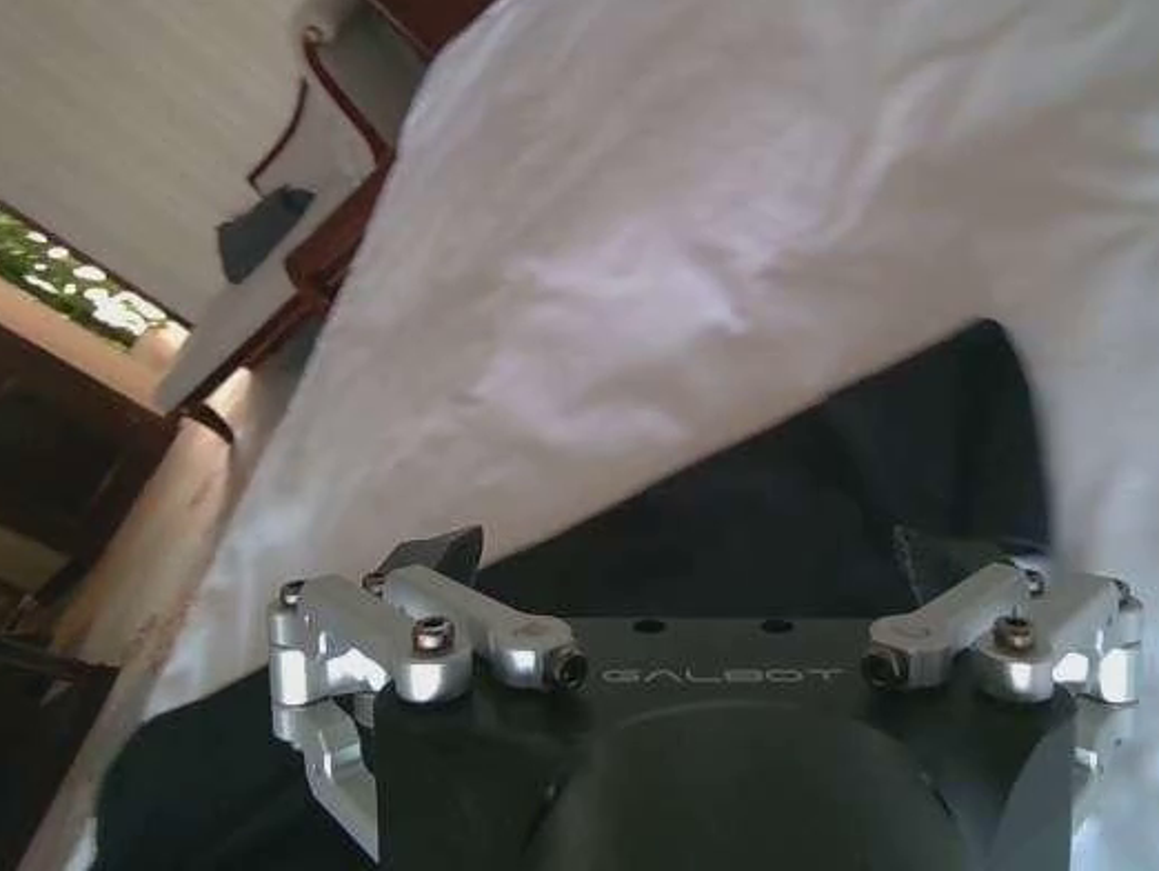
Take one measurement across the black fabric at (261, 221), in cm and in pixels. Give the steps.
True size: about 43.7 cm
Edge pixels: (222, 261), (296, 187)
Apparent size = sqrt((296 - 222)^2 + (261 - 187)^2) = 105 px
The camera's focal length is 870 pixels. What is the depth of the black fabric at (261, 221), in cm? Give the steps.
Depth = focal length * true size / apparent size = 870 * 43.7 / 105 = 362.1 cm
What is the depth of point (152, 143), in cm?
370.2
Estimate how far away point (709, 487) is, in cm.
36.4
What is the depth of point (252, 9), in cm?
337.3
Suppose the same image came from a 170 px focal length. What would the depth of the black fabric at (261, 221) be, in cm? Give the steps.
Depth = focal length * true size / apparent size = 170 * 43.7 / 105 = 70.8 cm
